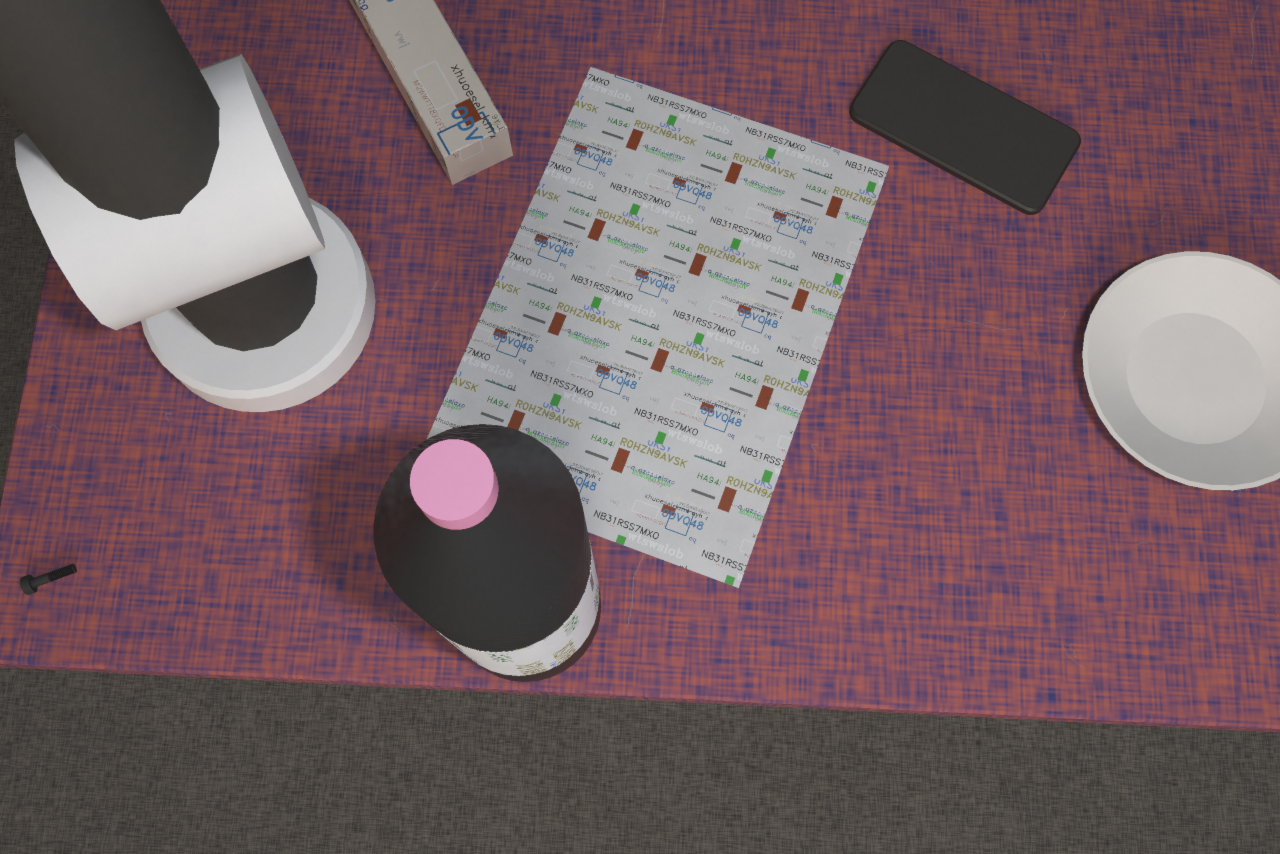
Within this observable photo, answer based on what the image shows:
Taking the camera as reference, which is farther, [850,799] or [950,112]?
[850,799]

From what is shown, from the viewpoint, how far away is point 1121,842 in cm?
143.1

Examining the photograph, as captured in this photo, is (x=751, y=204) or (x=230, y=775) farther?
(x=230, y=775)

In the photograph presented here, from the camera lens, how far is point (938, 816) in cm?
143.9

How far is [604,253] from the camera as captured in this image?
2.687 ft

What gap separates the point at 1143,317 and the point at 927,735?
0.79 metres

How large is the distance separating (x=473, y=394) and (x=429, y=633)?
149 millimetres

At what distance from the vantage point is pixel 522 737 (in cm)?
146.5

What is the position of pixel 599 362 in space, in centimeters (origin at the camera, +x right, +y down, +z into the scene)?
(-2.5, -4.0, 79.8)

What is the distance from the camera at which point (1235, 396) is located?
78.7 cm

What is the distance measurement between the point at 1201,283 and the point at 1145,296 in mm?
37

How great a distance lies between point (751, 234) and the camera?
32.39 inches

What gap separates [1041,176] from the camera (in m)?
0.82

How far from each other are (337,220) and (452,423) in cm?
14.5

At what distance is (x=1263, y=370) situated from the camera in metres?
0.79

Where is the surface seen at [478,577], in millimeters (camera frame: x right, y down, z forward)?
(-63, 58, 495)

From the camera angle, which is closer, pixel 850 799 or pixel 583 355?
pixel 583 355
